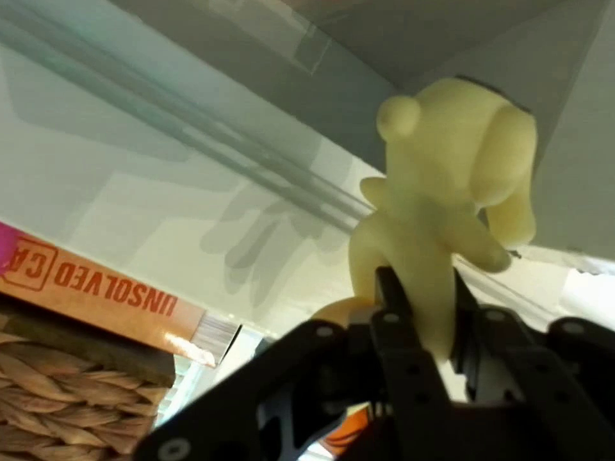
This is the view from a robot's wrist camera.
The distance of the rabbit at pixel [428, 161] from the spot at pixel [66, 326] is about 27 cm.
From the lens, the spot at pixel [65, 144] is about 20 cm away.
Checking the spot at pixel [186, 85] against the rabbit at pixel [428, 161], the one with less depth is the rabbit at pixel [428, 161].
In this image, the depth of the spot at pixel [2, 73] is roughly 19 cm.
The 3D distance between the spot at pixel [68, 425] and the spot at pixel [65, 144] comes to 20 cm.
